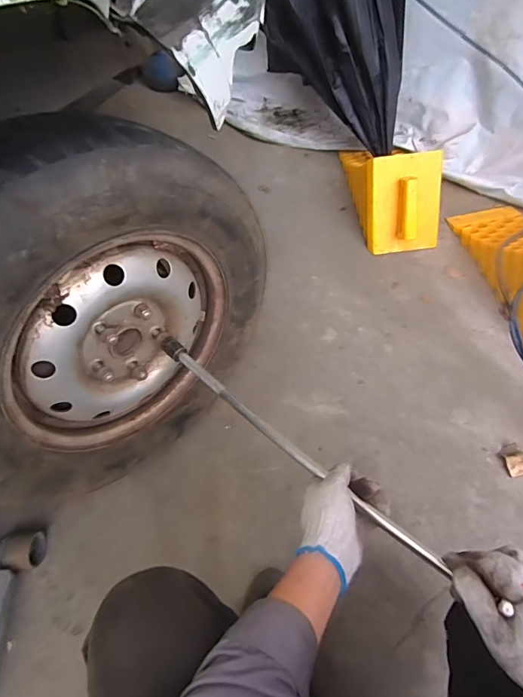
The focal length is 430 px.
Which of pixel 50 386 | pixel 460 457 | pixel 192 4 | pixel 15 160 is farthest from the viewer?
pixel 460 457

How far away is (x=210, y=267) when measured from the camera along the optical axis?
70.7cm

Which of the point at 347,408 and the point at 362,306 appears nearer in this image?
the point at 347,408

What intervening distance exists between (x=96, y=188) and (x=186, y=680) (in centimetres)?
48.0

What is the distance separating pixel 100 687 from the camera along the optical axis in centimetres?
36.6

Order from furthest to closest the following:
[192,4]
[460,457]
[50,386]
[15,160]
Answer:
[460,457]
[50,386]
[192,4]
[15,160]

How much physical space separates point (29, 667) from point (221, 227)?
0.79 m

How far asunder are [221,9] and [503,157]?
1035 millimetres

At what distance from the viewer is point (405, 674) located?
71.3 cm

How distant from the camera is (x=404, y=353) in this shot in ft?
3.24

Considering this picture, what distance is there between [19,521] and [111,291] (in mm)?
608

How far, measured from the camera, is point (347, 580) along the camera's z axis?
43.8 centimetres

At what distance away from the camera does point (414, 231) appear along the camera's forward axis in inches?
42.37

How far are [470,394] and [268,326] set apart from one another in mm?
483

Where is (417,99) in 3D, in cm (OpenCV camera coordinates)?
(48.9, -78.5, 128.1)

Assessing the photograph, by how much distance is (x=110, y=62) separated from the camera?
29.09 inches

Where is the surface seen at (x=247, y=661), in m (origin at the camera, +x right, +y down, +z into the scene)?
(-0.011, 0.249, 0.355)

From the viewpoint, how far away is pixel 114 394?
700mm

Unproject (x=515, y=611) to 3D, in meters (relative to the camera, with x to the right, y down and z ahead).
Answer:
(0.217, 0.223, 0.371)

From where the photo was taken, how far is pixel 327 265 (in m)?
1.11

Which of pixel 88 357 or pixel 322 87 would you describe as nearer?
pixel 88 357

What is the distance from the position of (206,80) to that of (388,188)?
2.054 feet
